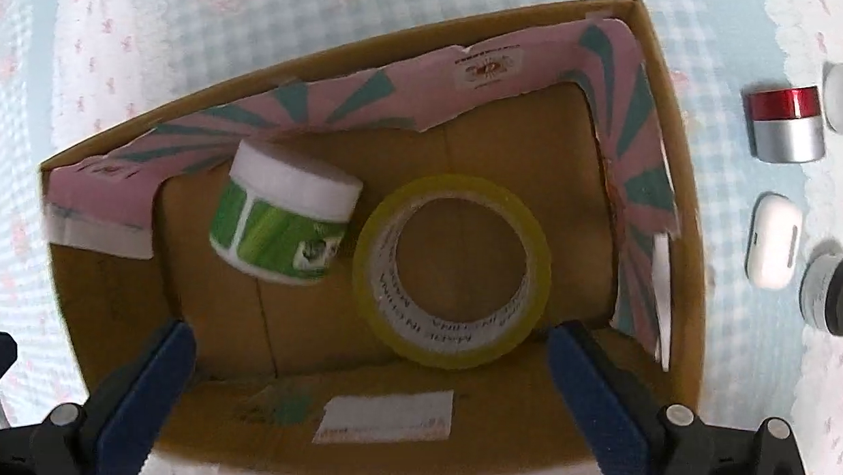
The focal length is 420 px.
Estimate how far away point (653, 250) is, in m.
0.128
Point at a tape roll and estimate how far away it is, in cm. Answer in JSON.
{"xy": [422, 337], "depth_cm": 20.0}
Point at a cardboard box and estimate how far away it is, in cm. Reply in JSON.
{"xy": [278, 350], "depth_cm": 24.6}
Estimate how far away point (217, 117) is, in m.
0.173
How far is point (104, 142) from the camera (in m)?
0.180
